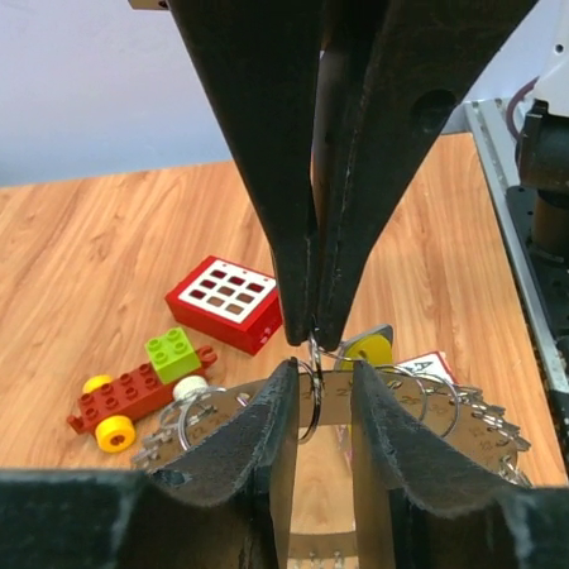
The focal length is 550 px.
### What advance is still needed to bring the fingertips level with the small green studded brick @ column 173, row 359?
149 millimeters forward.

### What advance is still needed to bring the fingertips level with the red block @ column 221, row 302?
217 millimeters forward.

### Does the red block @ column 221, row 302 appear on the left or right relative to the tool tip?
It's left for the red block @ column 221, row 302.

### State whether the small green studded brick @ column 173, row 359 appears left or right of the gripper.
I'd say left.

